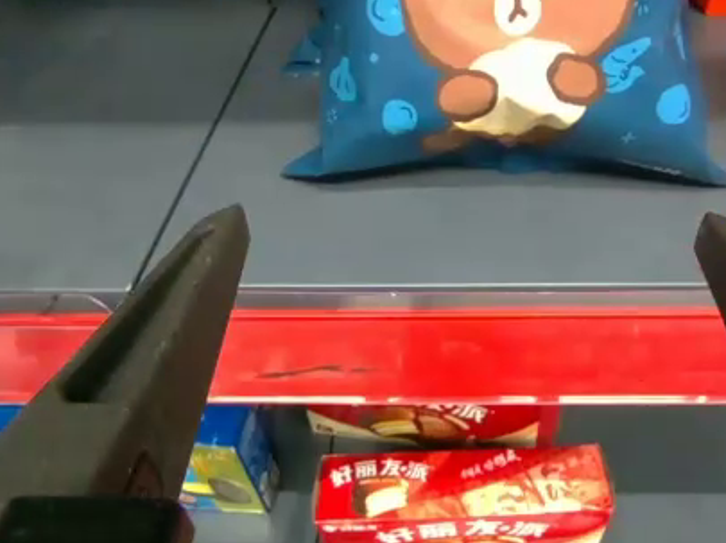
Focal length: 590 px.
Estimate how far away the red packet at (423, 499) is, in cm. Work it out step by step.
Real span ≈ 24.1 cm
Endpoints: (318, 499), (612, 499)
Apparent span = 612 - 318 = 294 px
Depth = focal length * real span / apparent span = 590 * 24.1 / 294 = 48.4 cm
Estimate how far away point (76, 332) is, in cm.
22.7
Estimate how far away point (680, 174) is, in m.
0.274
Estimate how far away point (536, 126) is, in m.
0.241
